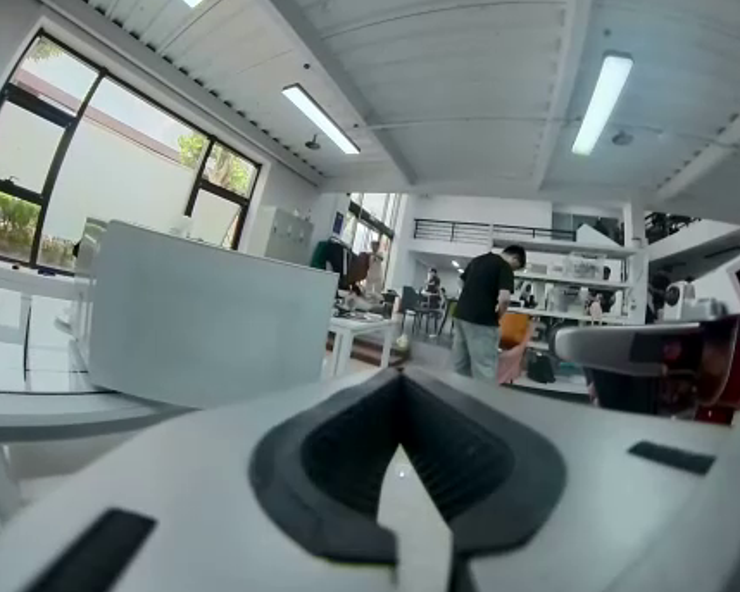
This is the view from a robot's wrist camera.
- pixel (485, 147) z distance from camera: 2.7 m
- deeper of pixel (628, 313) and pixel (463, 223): pixel (463, 223)
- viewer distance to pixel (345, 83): 1.9 m
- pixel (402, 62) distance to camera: 1.6 m
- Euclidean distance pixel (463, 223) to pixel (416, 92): 3.0 m
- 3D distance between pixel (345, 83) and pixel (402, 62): 0.6 m
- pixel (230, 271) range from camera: 0.4 m
